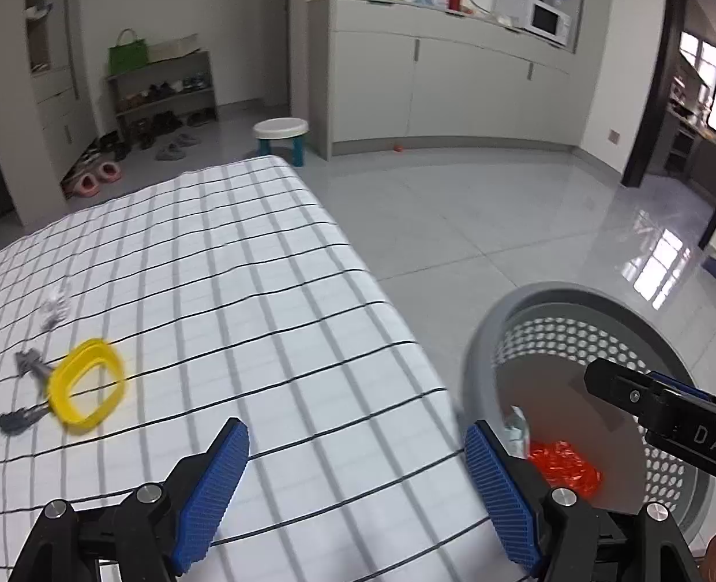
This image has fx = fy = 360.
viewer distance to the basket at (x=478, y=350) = 0.8 feet
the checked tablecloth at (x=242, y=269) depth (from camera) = 1.1 feet
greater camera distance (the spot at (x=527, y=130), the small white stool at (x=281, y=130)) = the spot at (x=527, y=130)
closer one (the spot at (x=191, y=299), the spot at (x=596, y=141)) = the spot at (x=191, y=299)
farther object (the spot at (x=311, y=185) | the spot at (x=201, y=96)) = the spot at (x=201, y=96)
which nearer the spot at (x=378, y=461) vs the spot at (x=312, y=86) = the spot at (x=378, y=461)
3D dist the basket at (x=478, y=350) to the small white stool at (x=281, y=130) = 4.9 feet
